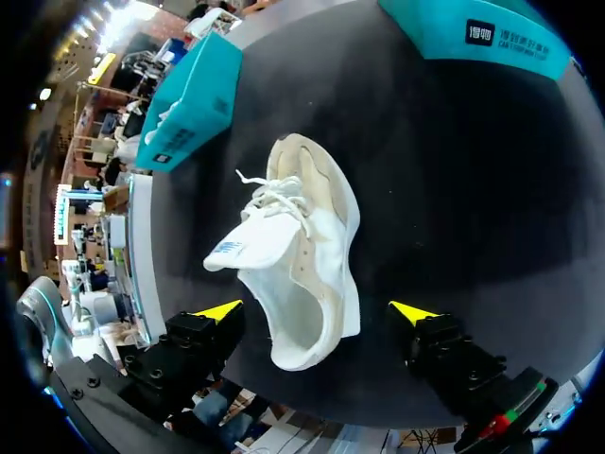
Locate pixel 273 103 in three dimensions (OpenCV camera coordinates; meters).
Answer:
(-0.082, -0.250, 0.321)

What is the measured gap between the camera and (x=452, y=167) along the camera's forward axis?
19.9 cm

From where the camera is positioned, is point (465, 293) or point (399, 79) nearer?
point (465, 293)

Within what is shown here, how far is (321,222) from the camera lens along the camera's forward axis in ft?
0.687

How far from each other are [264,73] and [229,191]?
11.43 inches

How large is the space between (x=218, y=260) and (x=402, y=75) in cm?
34.7

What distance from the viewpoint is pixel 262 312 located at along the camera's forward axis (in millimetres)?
334

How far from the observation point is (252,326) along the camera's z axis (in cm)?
34.7

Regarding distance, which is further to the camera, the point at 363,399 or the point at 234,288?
the point at 234,288

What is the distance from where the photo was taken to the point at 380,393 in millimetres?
233

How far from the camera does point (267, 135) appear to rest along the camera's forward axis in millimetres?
325

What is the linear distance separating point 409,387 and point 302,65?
60.4cm

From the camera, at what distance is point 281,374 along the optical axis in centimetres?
32.0

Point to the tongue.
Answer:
[238,250]

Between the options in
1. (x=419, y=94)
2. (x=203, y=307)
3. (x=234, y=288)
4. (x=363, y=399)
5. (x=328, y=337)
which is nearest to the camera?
(x=328, y=337)

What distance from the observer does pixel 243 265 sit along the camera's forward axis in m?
0.131

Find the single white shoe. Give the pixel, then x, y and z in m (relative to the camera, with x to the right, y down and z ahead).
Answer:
(302, 237), at (-0.012, 0.005, 0.181)

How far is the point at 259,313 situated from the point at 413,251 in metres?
0.282

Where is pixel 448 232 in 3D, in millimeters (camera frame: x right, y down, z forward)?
(162, -1, 205)
